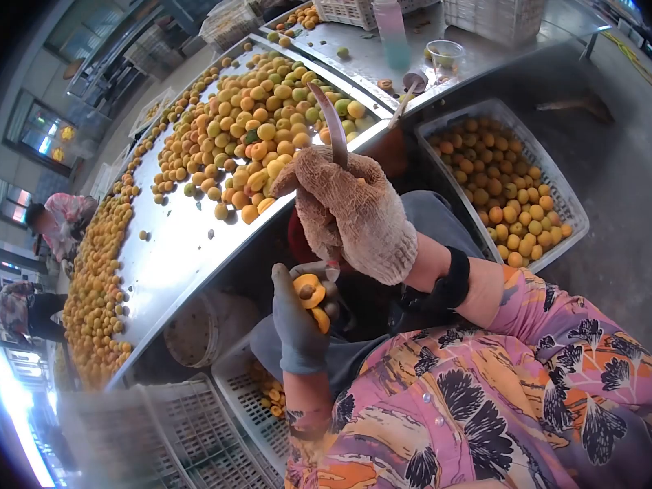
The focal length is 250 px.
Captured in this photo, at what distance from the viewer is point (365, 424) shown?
212mm

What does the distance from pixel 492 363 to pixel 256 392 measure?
2.703 feet

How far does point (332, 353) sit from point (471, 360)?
0.309 m

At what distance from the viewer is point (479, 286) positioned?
7.58 inches

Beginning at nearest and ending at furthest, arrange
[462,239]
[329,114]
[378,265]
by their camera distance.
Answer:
[329,114], [378,265], [462,239]

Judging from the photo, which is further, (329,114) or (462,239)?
(462,239)

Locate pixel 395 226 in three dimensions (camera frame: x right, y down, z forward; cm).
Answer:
(5.1, -1.3, 18.1)

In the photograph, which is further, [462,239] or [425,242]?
[462,239]

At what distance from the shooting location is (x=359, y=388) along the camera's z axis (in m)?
0.262

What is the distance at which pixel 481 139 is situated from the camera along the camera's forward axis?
626 mm

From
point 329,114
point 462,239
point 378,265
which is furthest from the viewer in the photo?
point 462,239

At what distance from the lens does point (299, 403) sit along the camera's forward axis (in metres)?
0.272

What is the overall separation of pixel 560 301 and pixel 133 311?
1.181 meters

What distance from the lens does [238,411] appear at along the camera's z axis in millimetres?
625

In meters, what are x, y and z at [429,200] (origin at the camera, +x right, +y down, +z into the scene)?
(0.192, -0.083, 0.434)

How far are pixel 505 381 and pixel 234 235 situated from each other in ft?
2.020

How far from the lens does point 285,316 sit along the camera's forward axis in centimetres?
27.4

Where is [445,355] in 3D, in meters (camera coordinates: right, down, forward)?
(0.117, 0.109, 0.210)

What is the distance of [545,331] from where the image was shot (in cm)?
15.9

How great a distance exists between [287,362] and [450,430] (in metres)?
0.198

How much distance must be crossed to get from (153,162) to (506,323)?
134.1cm

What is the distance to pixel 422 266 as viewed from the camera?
7.61 inches
